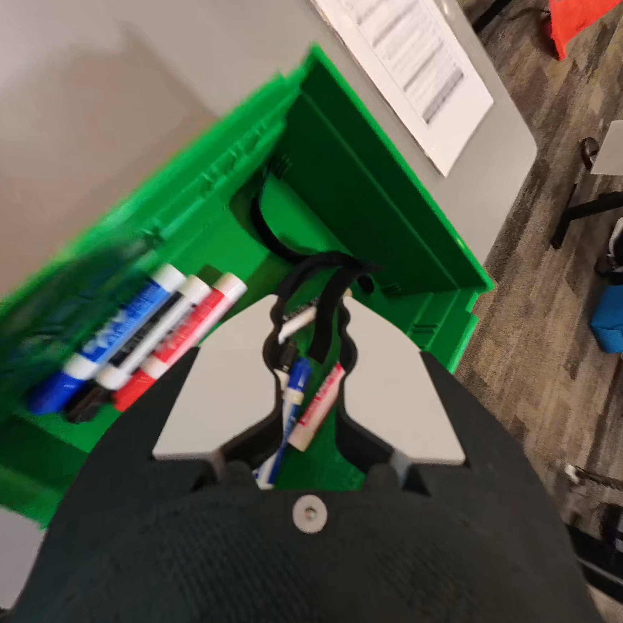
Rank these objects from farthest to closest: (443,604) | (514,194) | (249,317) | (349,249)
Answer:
(514,194) → (349,249) → (249,317) → (443,604)

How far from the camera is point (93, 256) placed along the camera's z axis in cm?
12.8

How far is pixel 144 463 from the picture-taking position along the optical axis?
61 mm

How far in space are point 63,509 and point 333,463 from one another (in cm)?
19.5

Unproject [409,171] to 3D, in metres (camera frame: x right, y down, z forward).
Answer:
(0.069, -0.098, 0.203)

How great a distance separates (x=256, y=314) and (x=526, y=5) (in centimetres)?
296.6

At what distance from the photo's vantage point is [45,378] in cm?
17.6

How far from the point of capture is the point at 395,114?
1.116 feet

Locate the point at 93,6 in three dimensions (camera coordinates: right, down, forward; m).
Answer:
(-0.158, -0.220, 0.211)

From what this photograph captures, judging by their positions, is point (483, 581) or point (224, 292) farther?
point (224, 292)

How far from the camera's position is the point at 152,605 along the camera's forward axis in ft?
0.130

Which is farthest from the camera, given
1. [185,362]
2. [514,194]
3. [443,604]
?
[514,194]

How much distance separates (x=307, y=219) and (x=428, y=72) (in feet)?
0.913

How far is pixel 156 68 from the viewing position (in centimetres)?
22.8

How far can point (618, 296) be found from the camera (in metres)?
1.993

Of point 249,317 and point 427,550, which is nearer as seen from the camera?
point 427,550

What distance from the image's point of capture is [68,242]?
0.196 m

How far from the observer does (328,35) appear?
0.304 meters

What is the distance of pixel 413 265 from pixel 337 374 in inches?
4.79

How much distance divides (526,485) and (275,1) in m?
0.405

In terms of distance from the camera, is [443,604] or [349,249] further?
[349,249]

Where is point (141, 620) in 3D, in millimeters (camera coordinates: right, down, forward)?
(-23, 42, 38)

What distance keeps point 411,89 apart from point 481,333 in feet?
4.625
